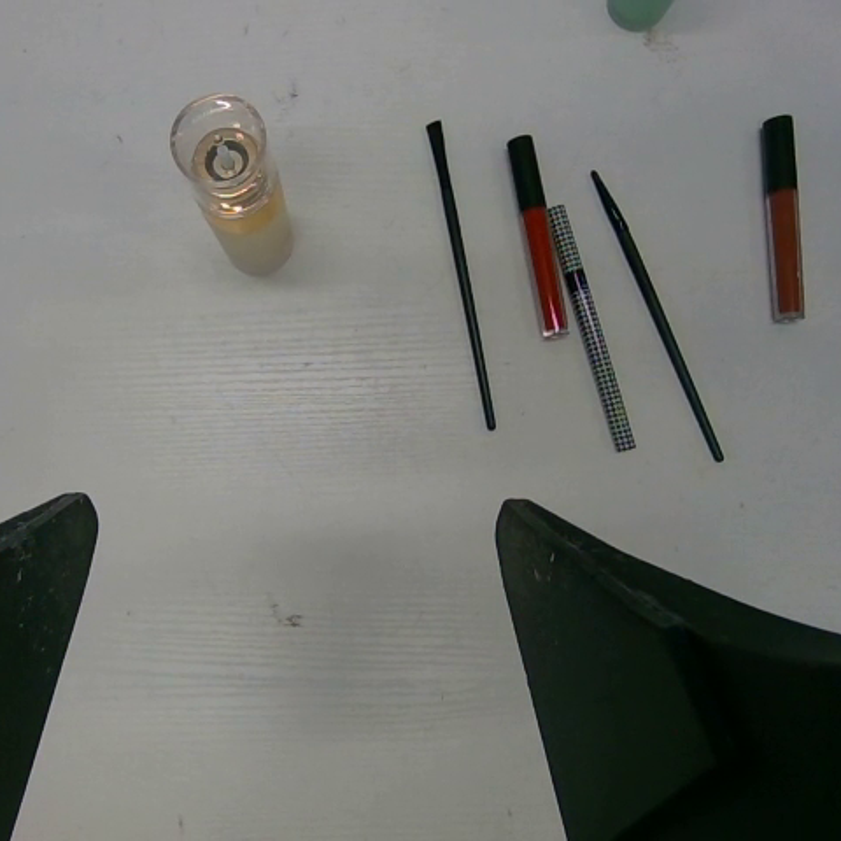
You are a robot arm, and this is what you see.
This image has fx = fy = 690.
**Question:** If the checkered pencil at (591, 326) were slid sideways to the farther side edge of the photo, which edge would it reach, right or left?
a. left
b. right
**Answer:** a

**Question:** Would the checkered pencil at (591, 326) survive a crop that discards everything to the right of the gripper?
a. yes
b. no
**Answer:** b

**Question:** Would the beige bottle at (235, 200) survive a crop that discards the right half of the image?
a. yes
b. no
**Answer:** a

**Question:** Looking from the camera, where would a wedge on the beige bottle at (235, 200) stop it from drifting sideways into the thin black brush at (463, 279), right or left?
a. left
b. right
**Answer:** b

